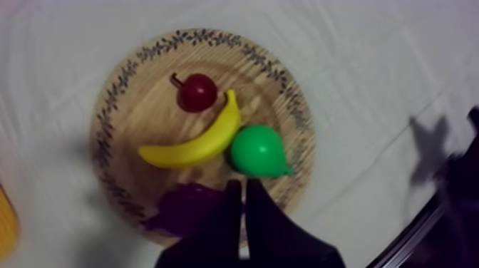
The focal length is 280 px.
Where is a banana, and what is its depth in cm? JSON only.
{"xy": [192, 147], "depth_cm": 35.4}
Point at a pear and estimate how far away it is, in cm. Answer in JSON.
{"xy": [258, 151], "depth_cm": 34.3}
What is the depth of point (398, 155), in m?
0.447
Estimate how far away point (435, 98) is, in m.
0.479
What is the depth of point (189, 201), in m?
0.347
